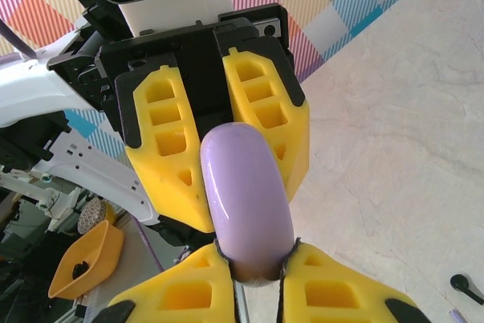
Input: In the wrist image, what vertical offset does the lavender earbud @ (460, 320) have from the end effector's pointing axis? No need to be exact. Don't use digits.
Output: down: twenty-two centimetres
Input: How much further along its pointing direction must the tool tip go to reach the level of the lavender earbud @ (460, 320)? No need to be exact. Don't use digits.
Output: thirteen centimetres
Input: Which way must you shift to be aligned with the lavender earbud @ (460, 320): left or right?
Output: right
